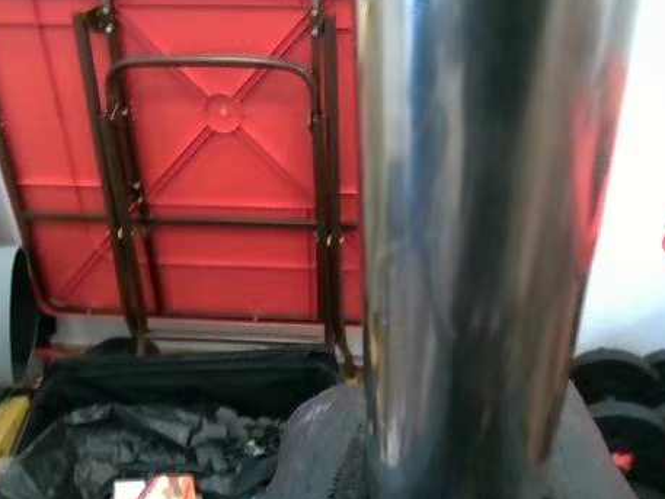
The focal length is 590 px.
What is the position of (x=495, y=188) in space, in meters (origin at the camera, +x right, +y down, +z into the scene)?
(0.023, -0.008, 0.082)

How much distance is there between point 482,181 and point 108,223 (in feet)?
3.55

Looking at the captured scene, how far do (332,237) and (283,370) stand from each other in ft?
0.83

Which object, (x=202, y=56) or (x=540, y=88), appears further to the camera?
(x=202, y=56)

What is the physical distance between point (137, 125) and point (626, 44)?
1064mm

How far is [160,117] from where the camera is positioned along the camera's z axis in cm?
104.5

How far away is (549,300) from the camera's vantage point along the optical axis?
9.1cm

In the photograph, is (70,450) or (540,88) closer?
(540,88)

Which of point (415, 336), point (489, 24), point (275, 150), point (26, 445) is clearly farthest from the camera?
point (275, 150)

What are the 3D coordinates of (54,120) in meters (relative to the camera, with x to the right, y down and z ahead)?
(-0.483, -0.225, 1.067)

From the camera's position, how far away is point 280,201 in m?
1.09

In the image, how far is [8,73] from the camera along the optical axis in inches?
40.89

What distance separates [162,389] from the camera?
0.94 meters

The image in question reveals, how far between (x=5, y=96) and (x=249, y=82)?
1.411 feet

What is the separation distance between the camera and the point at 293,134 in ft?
3.39

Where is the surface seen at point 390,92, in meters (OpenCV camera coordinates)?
(0.008, -0.022, 0.085)

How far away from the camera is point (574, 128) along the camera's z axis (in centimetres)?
7.9

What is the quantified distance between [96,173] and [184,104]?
22.0 cm

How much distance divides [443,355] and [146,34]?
3.325 feet

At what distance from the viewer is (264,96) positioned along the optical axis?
39.77 inches

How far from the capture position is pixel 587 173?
0.274ft

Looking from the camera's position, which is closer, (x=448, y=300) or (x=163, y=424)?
(x=448, y=300)

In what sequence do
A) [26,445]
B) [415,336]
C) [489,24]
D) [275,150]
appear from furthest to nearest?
[275,150] → [26,445] → [415,336] → [489,24]
